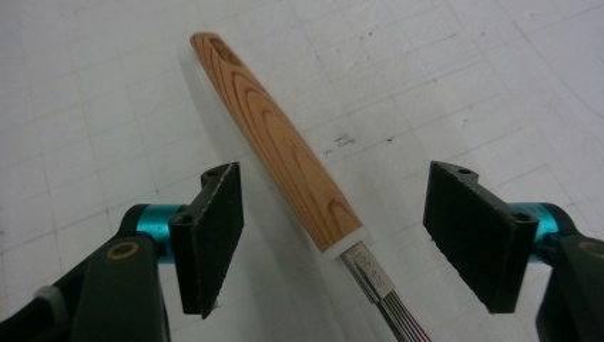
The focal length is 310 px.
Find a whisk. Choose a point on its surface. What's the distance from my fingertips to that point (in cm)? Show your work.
Where the fingertips would meet: pixel (326, 188), depth ≈ 11.2 cm
Whisk: pixel (285, 153), depth ≈ 12.1 cm
Ahead = object depth - fingertip depth = 12.1 - 11.2 = 0.9 cm
Right of the fingertips ≈ -1.5 cm
Down from the fingertips ≈ -1.3 cm
Distance = sqrt(ahead^2 + right^2 + down^2) = sqrt(0.9^2 + (-1.5)^2 + (-1.3)^2) = 2.2 cm
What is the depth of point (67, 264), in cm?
13.1
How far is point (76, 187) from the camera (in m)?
0.14
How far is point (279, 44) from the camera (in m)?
0.16
